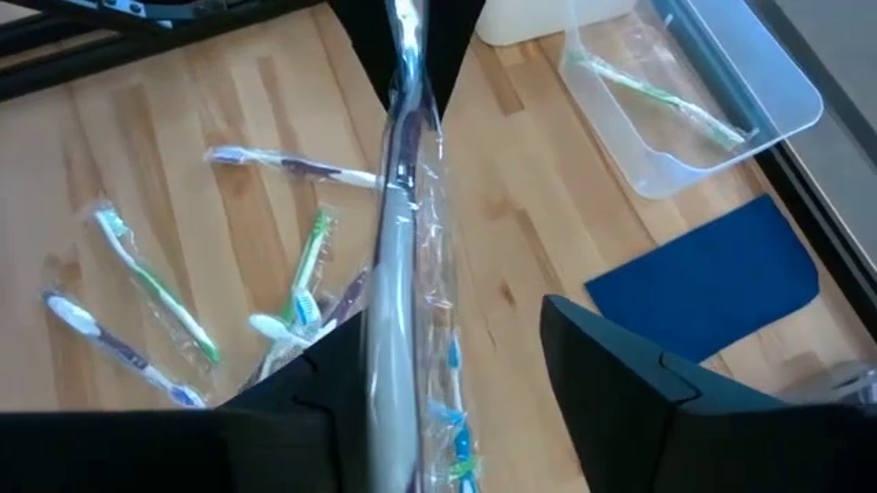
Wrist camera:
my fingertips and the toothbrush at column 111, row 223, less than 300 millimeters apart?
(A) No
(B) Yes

A

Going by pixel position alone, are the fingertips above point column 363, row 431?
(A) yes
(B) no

A

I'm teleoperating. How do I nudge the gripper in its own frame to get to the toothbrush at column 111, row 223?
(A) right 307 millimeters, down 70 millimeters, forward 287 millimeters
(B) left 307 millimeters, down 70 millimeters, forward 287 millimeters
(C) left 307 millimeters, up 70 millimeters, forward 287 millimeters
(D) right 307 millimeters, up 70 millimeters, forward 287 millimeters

B

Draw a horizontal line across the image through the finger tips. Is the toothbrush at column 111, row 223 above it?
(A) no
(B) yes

B

